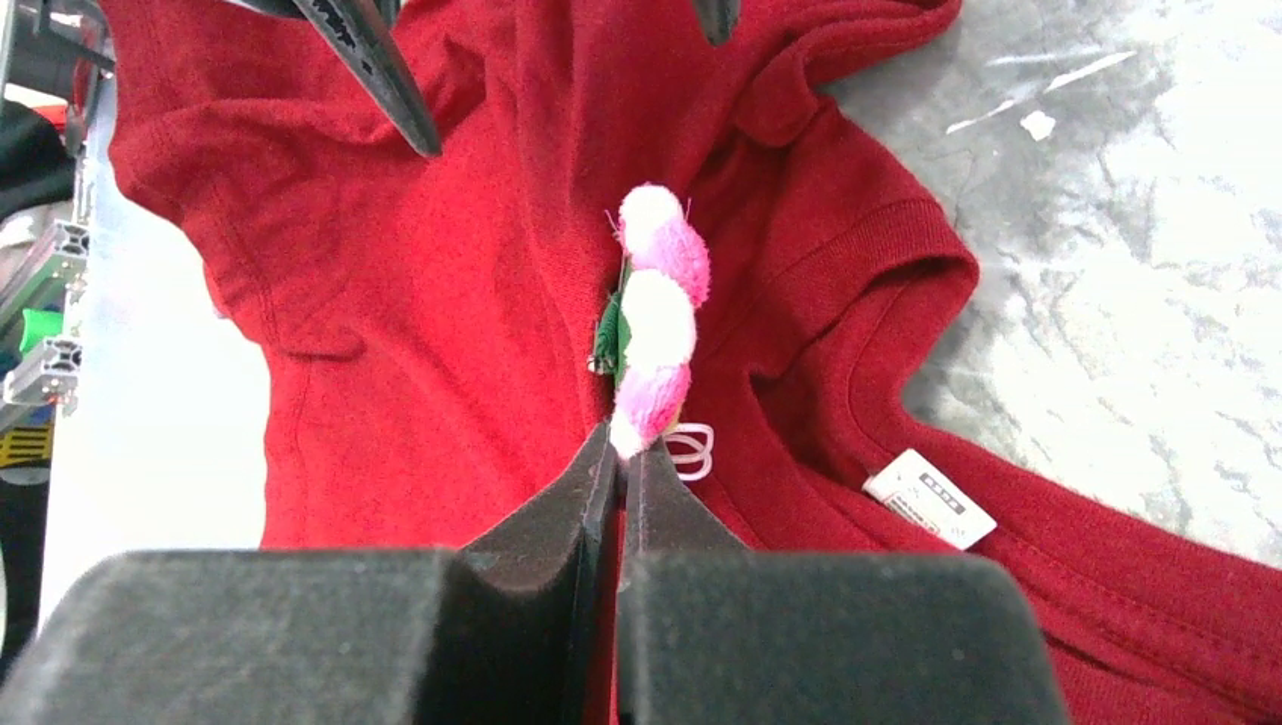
Query: What are the coordinates, in cm, of the small white label in a camera-centered frame with axes x right, y down, z forward?
Result: (6.2, 3.1, 15.7)
